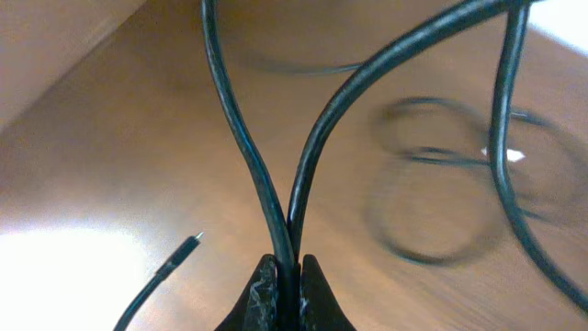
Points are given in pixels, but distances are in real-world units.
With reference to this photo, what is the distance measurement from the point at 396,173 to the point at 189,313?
0.315m

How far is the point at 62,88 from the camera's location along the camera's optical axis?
45.5 centimetres

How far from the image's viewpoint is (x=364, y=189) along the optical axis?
393mm

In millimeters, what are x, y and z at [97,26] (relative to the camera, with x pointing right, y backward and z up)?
(-297, -445, 211)

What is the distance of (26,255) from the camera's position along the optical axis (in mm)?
390

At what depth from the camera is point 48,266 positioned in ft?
1.261

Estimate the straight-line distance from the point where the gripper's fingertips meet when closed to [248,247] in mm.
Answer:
298

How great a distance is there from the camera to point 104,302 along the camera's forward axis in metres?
0.369

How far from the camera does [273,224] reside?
91mm

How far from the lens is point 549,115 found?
409 millimetres

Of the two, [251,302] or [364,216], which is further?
[364,216]

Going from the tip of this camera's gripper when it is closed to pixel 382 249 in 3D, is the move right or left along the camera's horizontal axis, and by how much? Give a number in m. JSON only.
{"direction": "right", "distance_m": 0.111}

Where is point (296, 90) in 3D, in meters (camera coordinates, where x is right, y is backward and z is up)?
(0.002, -0.438, 0.111)

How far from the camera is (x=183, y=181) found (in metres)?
0.408

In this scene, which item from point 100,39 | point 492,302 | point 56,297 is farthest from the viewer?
point 100,39

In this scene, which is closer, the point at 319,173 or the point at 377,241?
the point at 377,241

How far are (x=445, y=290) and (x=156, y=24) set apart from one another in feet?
1.869

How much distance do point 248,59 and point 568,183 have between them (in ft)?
1.541

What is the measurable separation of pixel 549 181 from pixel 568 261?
9.9cm

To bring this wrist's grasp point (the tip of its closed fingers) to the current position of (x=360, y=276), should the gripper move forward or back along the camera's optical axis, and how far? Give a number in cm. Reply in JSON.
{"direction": "forward", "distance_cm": 26.8}

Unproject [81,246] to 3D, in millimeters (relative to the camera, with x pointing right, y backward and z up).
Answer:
(-281, -389, -107)

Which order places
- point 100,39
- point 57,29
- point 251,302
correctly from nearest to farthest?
point 251,302 < point 57,29 < point 100,39

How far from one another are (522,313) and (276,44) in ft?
1.573

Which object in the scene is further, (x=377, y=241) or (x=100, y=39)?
(x=100, y=39)

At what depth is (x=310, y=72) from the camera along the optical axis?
1.461 feet

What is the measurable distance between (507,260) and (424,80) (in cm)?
26.1

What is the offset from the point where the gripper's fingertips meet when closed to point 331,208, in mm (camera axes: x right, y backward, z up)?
(48, -293, -21)
